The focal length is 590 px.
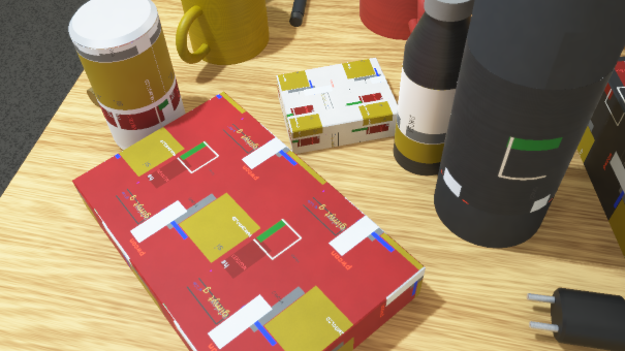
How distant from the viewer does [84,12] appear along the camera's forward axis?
16.33 inches

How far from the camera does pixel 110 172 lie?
43.0 cm

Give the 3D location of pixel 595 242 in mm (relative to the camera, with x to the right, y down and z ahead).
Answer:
(193, 45, 427)

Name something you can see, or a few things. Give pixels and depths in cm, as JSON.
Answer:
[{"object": "marker", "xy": [300, 1], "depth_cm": 59.5}, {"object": "box", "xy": [337, 105], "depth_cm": 47.9}]

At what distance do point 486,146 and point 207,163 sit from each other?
19.6 cm

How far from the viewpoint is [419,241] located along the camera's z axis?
1.410 feet

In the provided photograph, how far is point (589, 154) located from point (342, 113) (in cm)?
18.4

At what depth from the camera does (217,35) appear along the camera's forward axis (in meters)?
0.529

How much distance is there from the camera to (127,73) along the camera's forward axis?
415mm

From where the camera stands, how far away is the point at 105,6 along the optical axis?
41.9 centimetres

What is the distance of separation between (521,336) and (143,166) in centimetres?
28.2

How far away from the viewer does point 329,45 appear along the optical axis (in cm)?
56.9

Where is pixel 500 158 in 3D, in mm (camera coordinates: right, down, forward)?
(109, -10, 355)

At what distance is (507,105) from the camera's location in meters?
0.324
